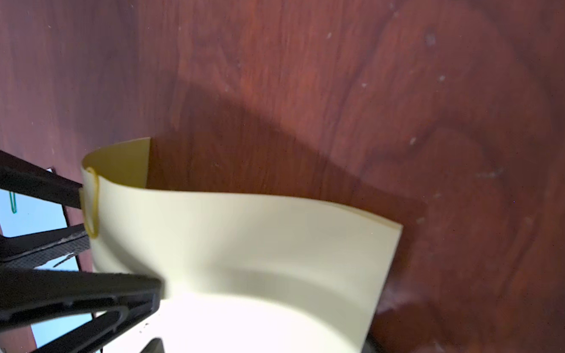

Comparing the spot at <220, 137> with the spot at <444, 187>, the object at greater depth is the spot at <220, 137>.
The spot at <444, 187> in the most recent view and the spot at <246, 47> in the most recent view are 2.8 inches apart.
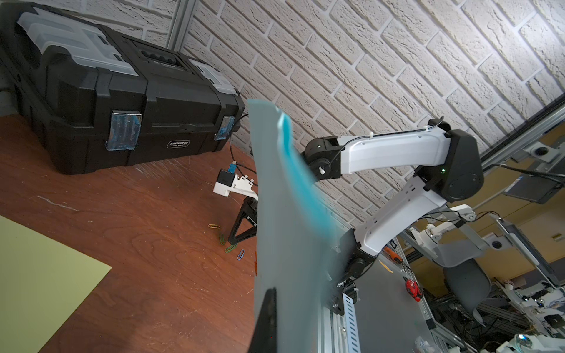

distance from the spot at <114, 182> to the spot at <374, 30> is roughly 28.0 inches
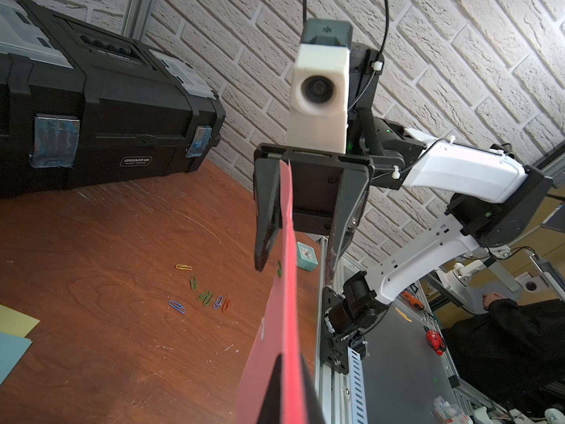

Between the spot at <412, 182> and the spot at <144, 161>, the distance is 18.1 inches.
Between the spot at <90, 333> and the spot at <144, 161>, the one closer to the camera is the spot at <90, 333>.
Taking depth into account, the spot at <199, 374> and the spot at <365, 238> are 23.8 inches apart.
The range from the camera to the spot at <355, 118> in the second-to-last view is 25.5 inches.
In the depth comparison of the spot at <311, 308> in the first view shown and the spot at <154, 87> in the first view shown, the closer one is the spot at <311, 308> in the first view shown.
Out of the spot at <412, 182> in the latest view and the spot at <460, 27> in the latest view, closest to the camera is the spot at <412, 182> in the latest view.
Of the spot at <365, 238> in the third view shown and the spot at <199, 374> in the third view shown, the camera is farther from the spot at <365, 238> in the third view shown.
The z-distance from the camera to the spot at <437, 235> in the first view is 3.1 inches.
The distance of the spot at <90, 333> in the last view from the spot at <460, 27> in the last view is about 32.3 inches.
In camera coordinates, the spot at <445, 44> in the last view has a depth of 21.1 inches.
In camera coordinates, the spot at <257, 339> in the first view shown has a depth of 4.3 inches.
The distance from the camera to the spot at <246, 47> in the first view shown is 3.8 inches.
